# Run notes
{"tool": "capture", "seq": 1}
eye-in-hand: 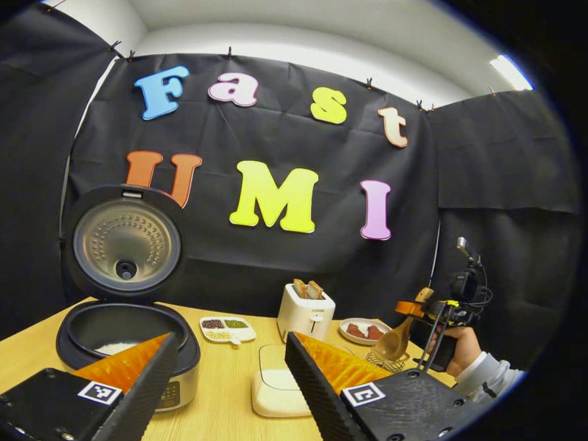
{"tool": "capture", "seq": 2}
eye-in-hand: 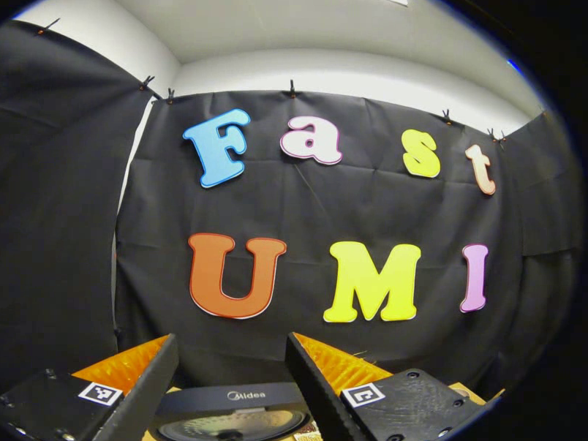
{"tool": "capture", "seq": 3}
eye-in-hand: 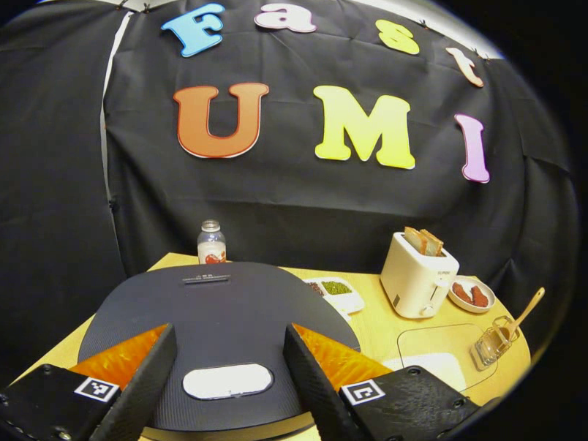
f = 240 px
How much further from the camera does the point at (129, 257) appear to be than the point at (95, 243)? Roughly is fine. 13cm
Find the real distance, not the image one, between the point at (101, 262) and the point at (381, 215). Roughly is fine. 95cm
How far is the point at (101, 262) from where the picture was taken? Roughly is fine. 59cm
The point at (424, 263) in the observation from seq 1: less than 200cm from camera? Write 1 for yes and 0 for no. 1
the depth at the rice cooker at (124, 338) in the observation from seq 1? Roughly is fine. 28cm
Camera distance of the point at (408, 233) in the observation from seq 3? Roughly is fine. 52cm
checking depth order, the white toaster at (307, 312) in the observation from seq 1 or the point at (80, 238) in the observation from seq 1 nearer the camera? The point at (80, 238) in the observation from seq 1
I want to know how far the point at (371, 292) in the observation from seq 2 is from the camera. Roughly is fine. 66cm
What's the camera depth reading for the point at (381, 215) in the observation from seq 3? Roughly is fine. 69cm
